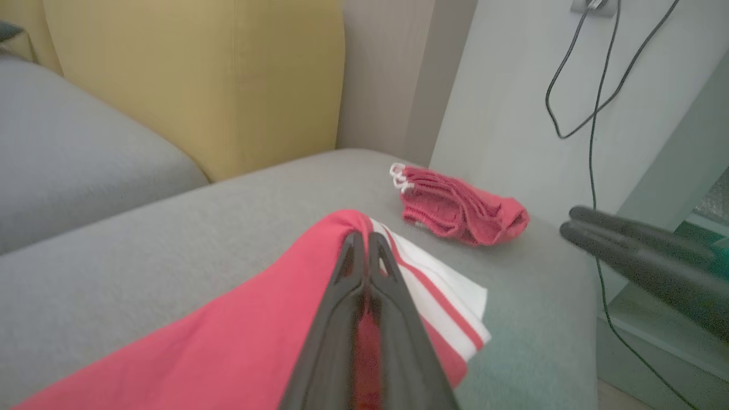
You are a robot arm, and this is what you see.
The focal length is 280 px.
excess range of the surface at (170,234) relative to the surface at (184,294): 60 mm
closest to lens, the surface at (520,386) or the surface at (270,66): the surface at (520,386)
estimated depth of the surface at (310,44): 527 mm
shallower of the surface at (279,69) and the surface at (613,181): the surface at (279,69)
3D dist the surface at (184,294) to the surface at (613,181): 830 mm
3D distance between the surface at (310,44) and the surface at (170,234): 441 mm
